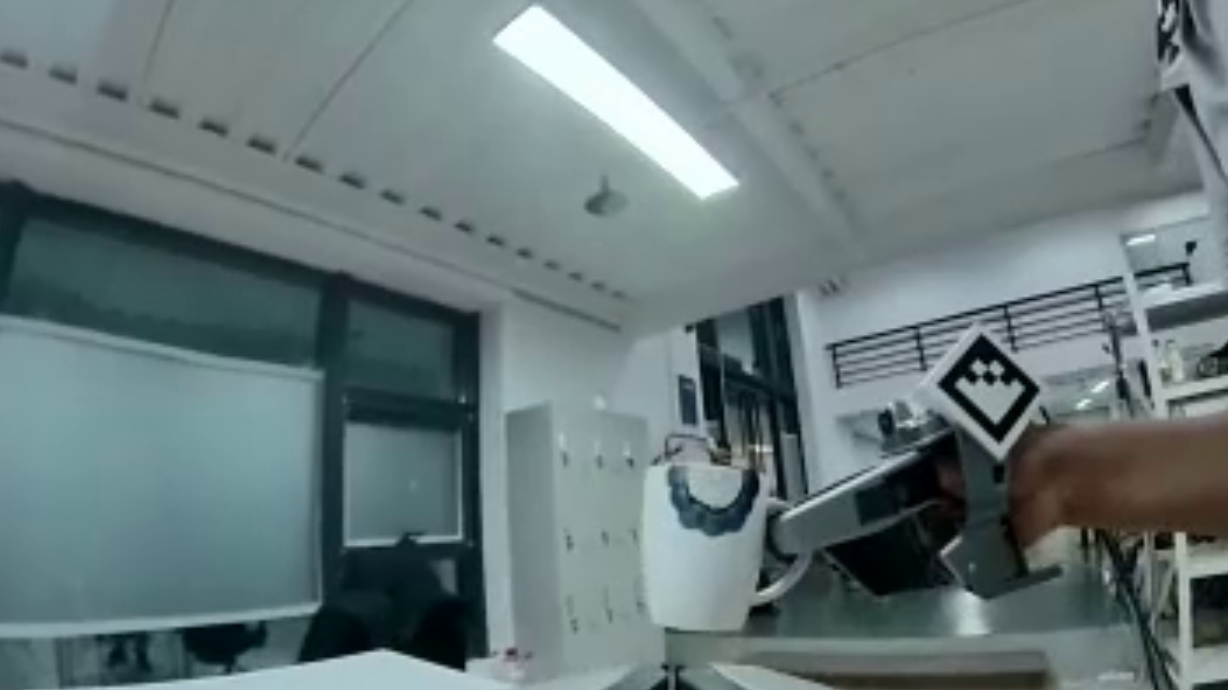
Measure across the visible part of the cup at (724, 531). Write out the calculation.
True size ≈ 9.4 cm
Edge pixels: (718, 628), (728, 467)
Apparent size = √((728 − 718)² + (628 − 467)²) = 161 px
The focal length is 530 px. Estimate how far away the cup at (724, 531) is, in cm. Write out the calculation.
Depth = focal length × true size / apparent size = 530 × 9.4 / 161 = 30.9 cm
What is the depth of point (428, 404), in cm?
303.4
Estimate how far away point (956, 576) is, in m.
0.30
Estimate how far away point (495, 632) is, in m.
2.94
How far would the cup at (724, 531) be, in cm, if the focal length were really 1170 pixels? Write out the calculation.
Depth = focal length × true size / apparent size = 1170 × 9.4 / 161 = 68.3 cm
